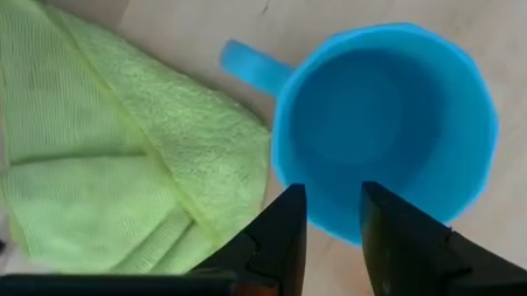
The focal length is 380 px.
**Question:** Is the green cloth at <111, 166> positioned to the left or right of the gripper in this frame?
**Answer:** Left!

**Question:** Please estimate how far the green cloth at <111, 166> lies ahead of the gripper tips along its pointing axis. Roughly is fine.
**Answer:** Close to 103 millimeters.

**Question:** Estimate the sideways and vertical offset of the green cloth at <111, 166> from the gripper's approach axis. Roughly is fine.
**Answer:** It's 114 millimeters left and 36 millimeters down.

